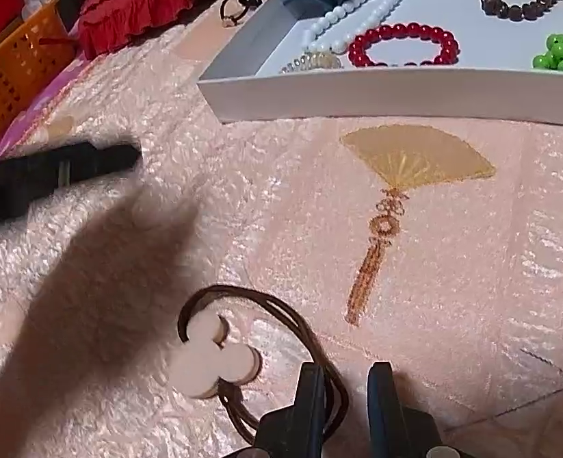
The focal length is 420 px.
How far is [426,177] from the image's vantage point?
17.2cm

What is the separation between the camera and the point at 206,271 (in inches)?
7.39

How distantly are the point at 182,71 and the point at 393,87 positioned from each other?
0.744 ft

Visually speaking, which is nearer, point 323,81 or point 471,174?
point 471,174

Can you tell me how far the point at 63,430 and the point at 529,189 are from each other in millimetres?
234

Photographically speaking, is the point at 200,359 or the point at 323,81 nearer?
the point at 200,359

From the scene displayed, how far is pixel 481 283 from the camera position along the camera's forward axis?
133 mm

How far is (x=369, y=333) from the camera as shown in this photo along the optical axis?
14.0 centimetres

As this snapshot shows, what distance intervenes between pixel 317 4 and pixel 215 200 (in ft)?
0.636

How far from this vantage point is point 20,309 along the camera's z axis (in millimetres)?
238

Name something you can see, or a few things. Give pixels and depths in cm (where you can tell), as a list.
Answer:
- brown cord hair tie [264, 359]
- red bead bracelet [403, 46]
- white tray [497, 101]: 16.8 cm

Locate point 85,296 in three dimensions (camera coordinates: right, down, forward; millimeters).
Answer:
(-110, 34, 215)

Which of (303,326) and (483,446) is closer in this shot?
(483,446)

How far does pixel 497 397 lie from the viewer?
0.108 metres

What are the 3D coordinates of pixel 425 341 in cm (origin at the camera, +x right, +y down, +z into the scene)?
(4.7, 3.7, 12.9)

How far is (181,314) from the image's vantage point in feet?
0.571

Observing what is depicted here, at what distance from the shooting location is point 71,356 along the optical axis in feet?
0.628

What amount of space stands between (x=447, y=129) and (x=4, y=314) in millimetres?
298
